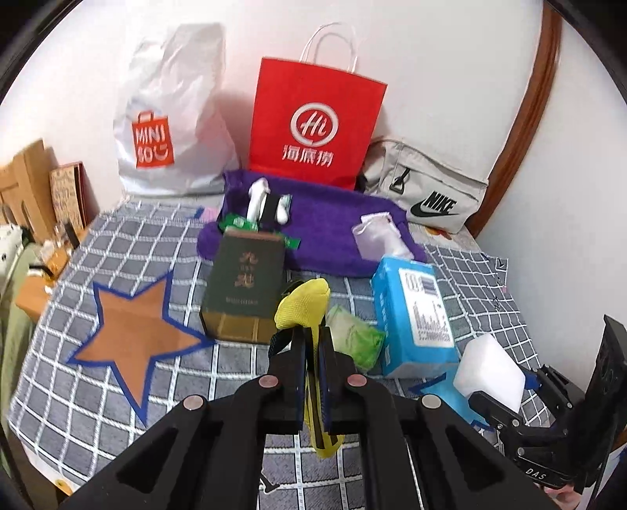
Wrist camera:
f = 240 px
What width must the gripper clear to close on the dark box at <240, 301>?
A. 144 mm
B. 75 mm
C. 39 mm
B
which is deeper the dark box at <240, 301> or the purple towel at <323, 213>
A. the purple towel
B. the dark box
A
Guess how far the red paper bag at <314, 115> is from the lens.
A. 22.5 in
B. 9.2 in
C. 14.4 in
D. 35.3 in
C
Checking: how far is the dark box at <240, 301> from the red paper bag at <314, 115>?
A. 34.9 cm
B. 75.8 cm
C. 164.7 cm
A
